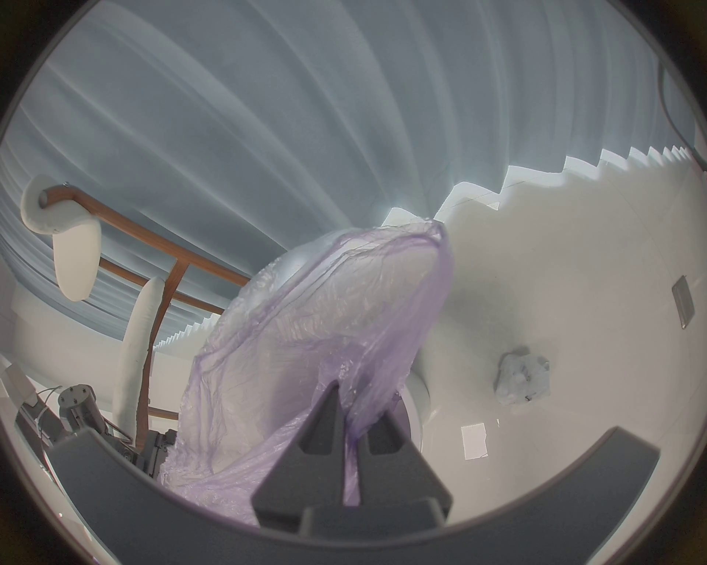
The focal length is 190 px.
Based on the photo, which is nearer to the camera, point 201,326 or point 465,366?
point 465,366

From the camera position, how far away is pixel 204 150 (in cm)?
29.1

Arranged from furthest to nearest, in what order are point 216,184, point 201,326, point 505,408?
point 201,326 → point 216,184 → point 505,408

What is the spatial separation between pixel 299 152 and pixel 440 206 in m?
0.394

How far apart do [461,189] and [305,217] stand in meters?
0.480

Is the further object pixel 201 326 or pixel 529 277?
pixel 201 326

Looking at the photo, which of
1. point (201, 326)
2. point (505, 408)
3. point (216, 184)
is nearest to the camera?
point (505, 408)

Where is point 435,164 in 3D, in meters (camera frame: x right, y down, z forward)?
(0.202, -0.292, 0.403)

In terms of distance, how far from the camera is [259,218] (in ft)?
1.509

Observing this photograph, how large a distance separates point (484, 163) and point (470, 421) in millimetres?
599

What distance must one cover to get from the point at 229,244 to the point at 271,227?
0.168m

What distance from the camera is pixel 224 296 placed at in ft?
2.326

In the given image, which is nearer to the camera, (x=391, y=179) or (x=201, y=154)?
(x=201, y=154)

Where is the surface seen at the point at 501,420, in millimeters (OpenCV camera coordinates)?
(284, 263, 256)

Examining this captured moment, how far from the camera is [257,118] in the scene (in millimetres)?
253

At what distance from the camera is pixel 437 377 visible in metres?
0.368

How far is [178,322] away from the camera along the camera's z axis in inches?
40.82

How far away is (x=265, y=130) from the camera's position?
0.905 ft

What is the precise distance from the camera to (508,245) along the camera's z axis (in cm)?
38.4

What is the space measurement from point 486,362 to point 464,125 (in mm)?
504

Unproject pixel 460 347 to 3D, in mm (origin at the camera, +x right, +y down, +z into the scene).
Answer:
(232, 139, 369)

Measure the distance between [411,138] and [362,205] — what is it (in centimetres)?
21.0

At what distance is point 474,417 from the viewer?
29.2 centimetres
